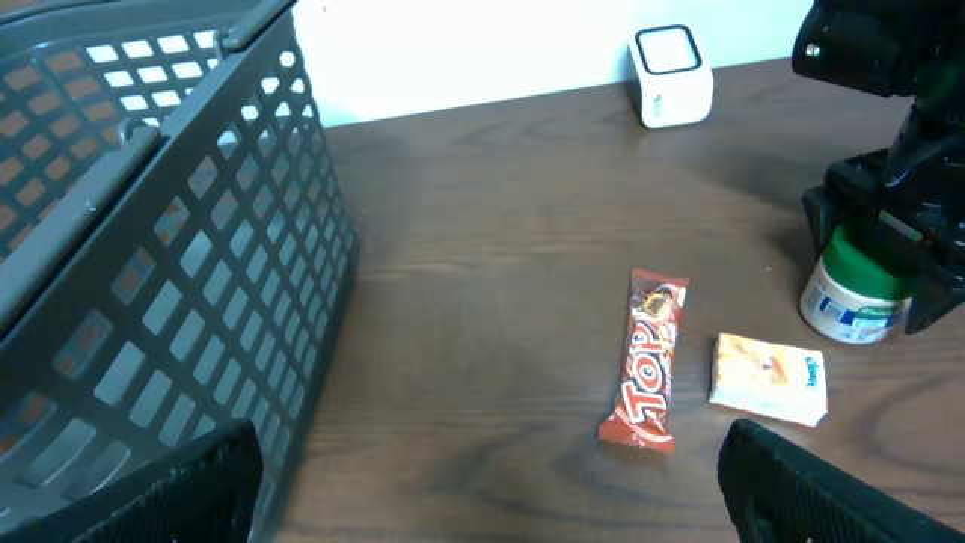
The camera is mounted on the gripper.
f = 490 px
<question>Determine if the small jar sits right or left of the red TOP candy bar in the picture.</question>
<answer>right</answer>
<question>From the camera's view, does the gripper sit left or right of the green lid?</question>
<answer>left</answer>
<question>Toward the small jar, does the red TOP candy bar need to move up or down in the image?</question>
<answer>up</answer>
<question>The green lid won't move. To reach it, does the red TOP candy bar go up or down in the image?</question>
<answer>up</answer>
